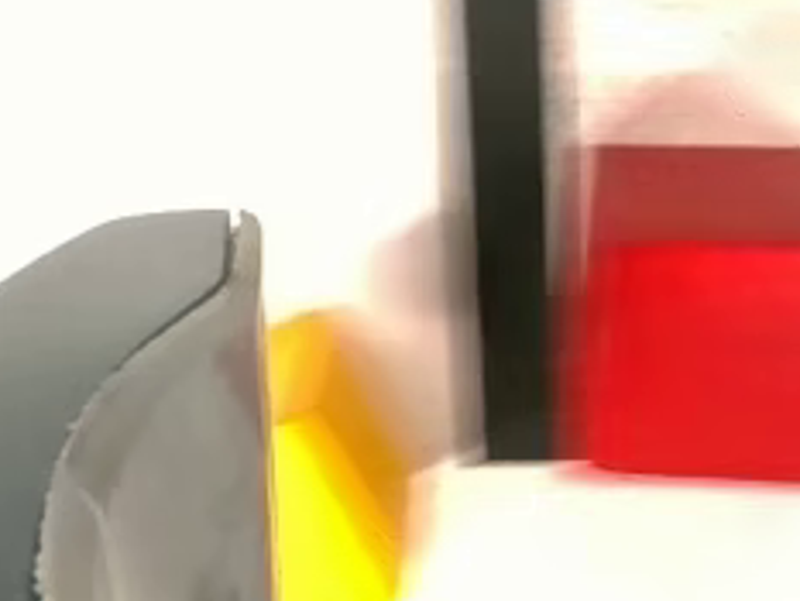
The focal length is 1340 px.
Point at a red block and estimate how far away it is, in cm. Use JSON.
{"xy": [719, 300], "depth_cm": 19.1}
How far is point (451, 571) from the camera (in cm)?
27.0
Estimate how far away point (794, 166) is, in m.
0.212
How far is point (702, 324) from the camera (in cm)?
19.3
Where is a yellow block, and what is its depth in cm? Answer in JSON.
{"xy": [338, 461], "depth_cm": 22.9}
